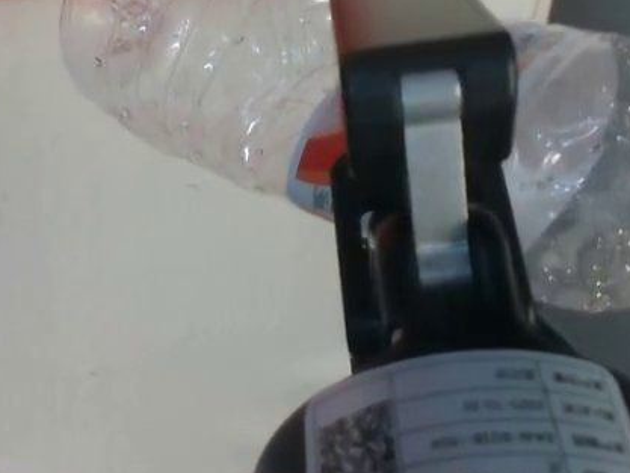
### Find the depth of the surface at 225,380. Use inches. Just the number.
29

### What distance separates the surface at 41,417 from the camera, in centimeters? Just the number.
67

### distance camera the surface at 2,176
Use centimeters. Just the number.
55

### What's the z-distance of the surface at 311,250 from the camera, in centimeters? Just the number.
71

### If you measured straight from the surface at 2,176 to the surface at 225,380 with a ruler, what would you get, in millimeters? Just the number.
273

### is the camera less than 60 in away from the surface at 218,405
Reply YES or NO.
YES.

